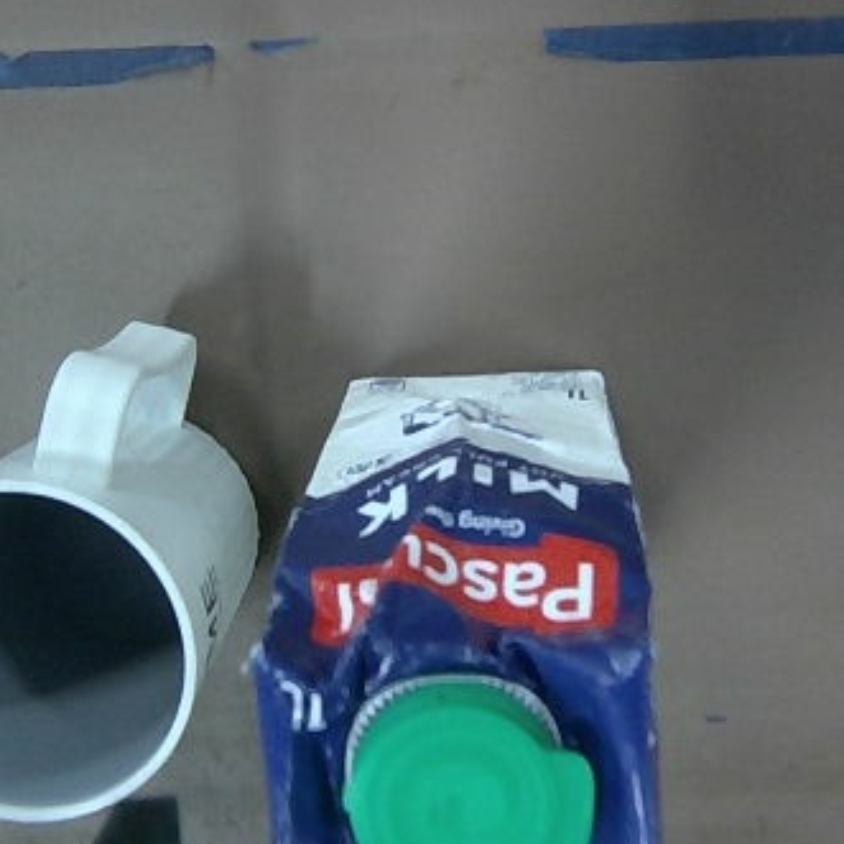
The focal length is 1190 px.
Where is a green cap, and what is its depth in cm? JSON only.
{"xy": [467, 799], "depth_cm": 16.8}
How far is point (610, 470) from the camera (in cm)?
24.4
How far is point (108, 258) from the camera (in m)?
0.35
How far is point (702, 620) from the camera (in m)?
0.37
